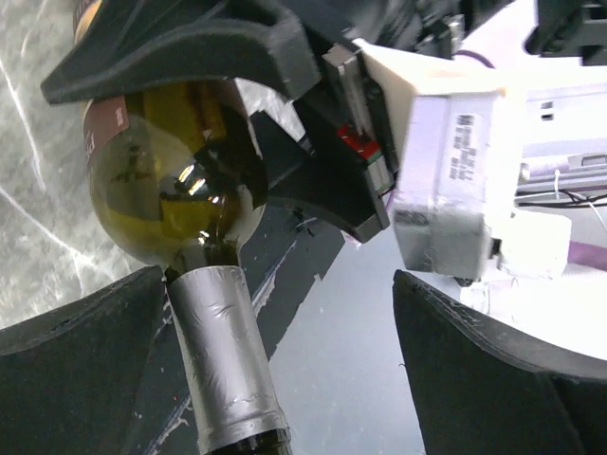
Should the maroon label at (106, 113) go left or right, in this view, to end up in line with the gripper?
right
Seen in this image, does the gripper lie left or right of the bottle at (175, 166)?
right
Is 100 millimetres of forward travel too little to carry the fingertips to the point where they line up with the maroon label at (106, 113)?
no
